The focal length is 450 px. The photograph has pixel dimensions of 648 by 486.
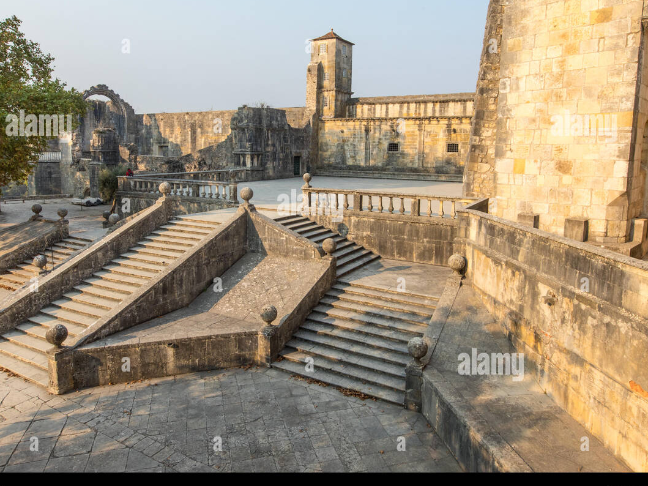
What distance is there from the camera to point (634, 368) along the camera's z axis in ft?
20.3

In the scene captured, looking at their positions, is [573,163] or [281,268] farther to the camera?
[281,268]

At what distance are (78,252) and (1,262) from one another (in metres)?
3.46

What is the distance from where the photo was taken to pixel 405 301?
11.8 meters

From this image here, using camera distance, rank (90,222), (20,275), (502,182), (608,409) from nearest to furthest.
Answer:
(608,409) → (502,182) → (20,275) → (90,222)

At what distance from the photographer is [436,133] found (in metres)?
27.9

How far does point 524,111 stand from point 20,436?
43.5 feet

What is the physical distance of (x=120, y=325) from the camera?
11.0m

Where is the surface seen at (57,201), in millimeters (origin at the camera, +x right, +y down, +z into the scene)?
(-16389, -2547, 27429)

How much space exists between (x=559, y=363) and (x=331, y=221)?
959cm

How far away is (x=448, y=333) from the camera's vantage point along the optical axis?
32.6 ft

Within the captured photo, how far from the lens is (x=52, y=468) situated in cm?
710

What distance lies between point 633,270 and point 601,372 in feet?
5.21

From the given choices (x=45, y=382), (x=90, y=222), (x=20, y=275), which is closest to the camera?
(x=45, y=382)

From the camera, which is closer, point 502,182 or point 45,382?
point 45,382

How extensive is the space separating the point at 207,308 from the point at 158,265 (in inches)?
96.3

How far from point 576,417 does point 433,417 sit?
224 cm

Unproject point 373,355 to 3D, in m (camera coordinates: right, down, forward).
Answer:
(1.11, 2.54, 10.40)

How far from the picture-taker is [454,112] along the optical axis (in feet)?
100

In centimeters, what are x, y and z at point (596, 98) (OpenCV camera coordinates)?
(628, -333, 1064)

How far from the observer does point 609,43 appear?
10.3 meters

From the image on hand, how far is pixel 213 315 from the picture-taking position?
11946mm
